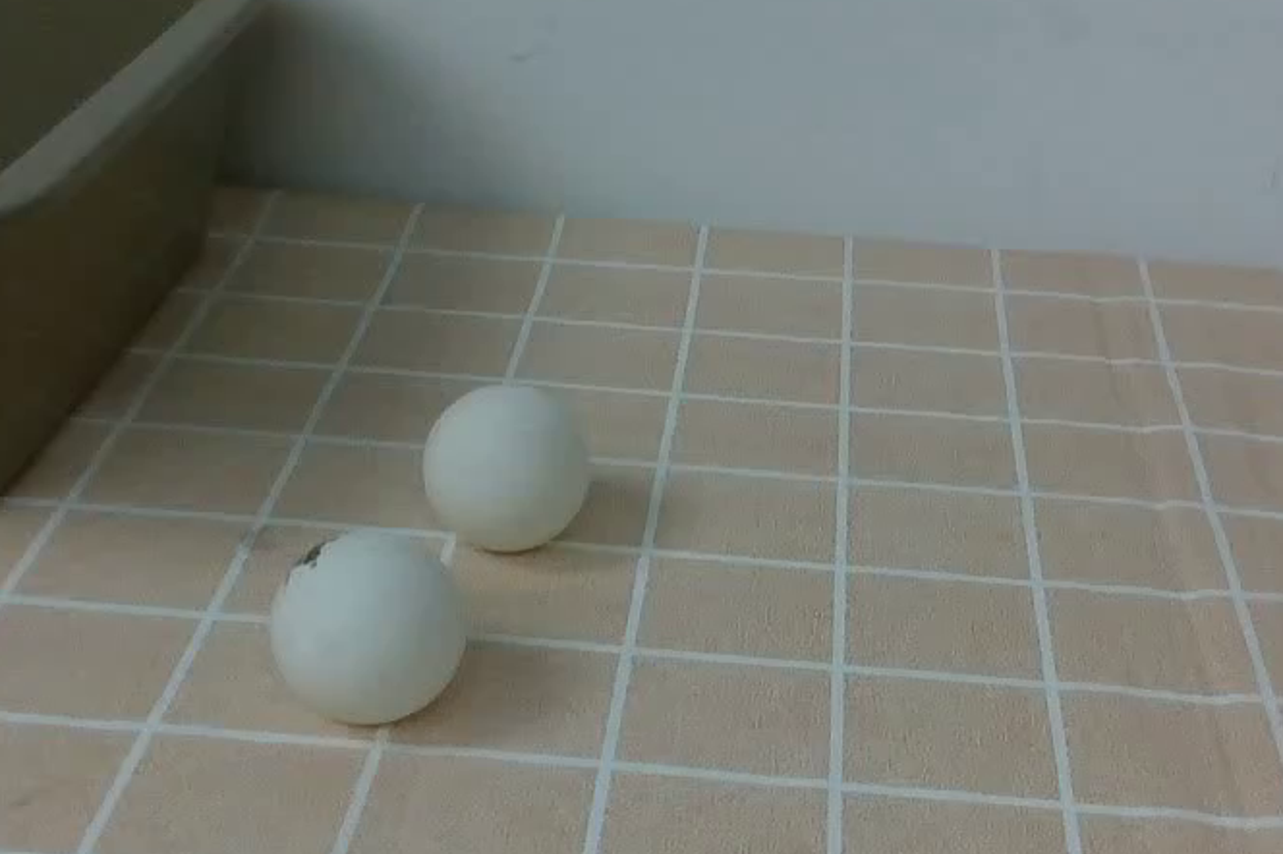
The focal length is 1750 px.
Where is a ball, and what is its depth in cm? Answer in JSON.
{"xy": [370, 625], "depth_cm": 35.0}
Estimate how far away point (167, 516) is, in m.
0.434
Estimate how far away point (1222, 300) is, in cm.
56.1
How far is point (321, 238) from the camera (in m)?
0.570
